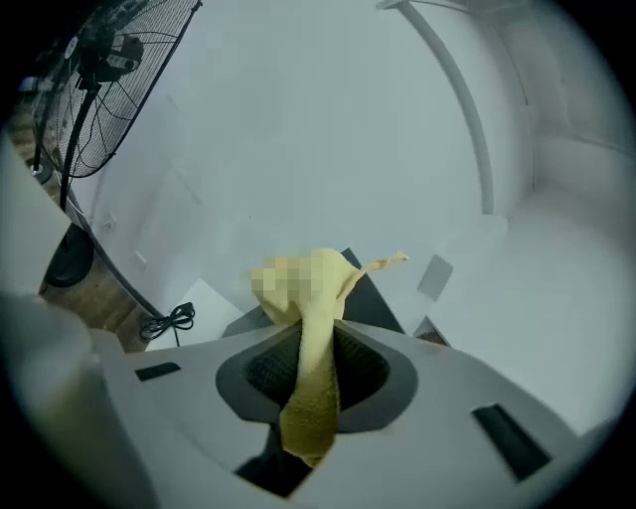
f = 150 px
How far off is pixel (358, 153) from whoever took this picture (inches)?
19in
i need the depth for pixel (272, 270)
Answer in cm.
14cm
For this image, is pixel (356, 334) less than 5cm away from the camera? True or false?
false
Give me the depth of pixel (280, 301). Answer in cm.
12cm
